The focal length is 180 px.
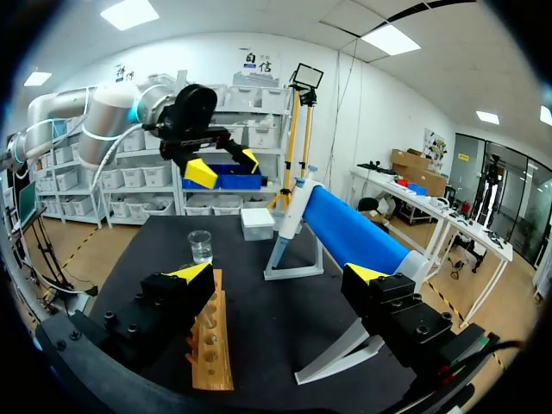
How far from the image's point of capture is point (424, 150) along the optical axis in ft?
9.874

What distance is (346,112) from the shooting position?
2.388 metres

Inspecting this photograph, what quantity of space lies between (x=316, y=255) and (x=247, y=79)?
7.566 ft

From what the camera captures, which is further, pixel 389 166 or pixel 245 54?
pixel 389 166

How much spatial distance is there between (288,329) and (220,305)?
151mm

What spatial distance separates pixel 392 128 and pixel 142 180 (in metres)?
3.913

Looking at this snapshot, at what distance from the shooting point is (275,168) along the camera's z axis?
7.999 feet

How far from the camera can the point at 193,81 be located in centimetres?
176.9

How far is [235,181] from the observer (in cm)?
179.7

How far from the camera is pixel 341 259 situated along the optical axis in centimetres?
21.2

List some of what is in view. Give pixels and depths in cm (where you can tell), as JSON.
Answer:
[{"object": "white box", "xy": [258, 222], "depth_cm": 61.4}, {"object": "pipette", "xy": [288, 220], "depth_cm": 33.9}, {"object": "wooden rack", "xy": [211, 345], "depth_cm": 18.6}, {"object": "glass beaker", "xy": [201, 245]}]

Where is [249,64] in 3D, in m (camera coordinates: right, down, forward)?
(-0.391, -1.782, 1.850)

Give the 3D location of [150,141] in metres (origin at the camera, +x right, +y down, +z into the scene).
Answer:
(-1.381, -0.646, 1.507)

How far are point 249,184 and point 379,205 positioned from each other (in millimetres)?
1971

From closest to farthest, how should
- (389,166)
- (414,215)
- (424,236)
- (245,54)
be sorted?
(245,54)
(424,236)
(414,215)
(389,166)

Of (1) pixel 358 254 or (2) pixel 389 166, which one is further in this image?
(2) pixel 389 166

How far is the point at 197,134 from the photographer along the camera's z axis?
0.850 ft

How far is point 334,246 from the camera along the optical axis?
23.5 centimetres
